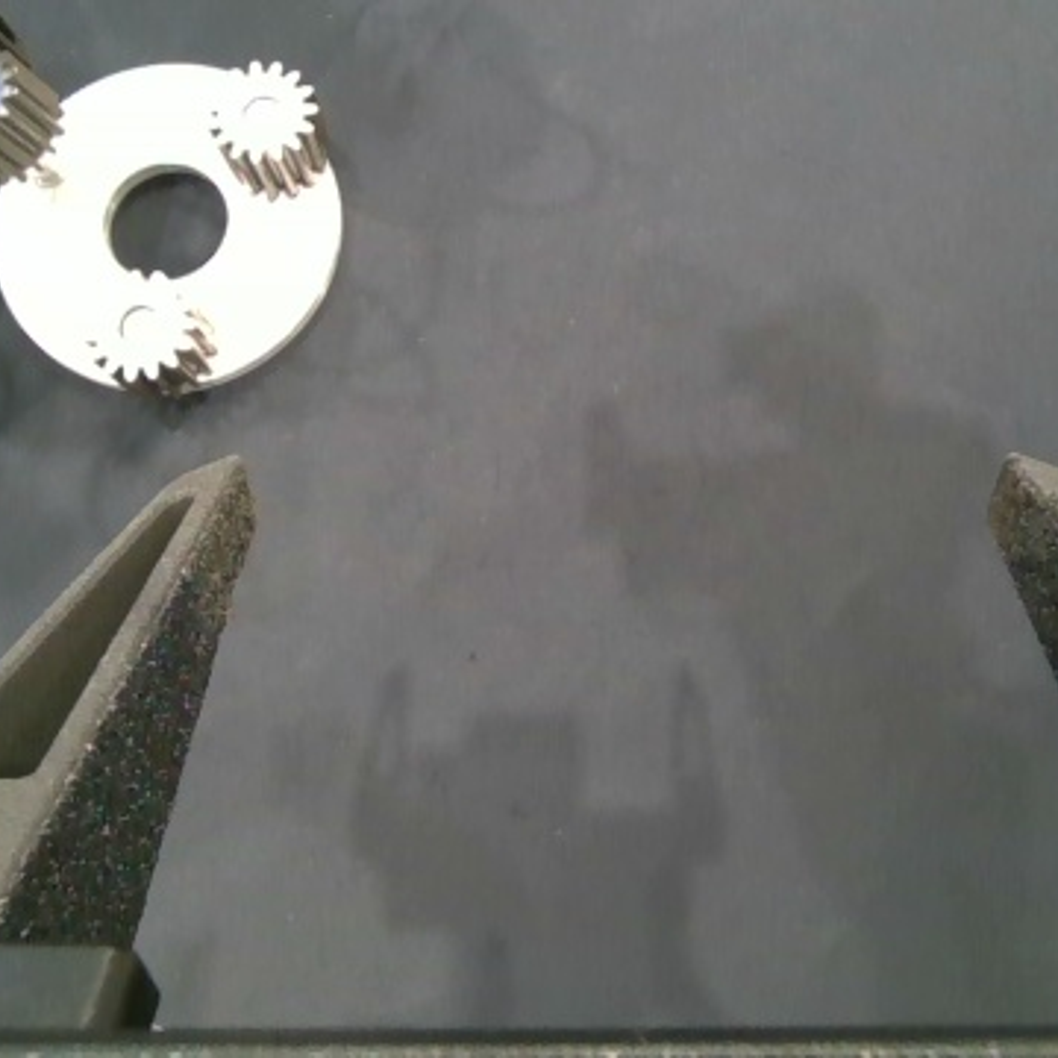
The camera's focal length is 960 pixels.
the gear at pixel (x=268, y=133) camera distance (millimeters) = 366
breadth of the gear at pixel (x=268, y=133) (millimeters) = 40
